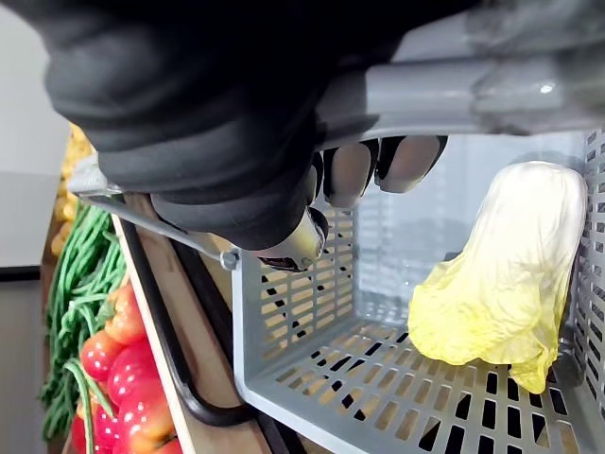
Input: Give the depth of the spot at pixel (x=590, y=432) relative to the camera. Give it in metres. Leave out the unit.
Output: 0.182
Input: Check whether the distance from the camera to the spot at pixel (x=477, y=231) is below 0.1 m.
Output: no
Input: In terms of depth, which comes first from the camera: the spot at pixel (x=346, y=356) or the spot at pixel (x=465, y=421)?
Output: spot at pixel (x=465, y=421)
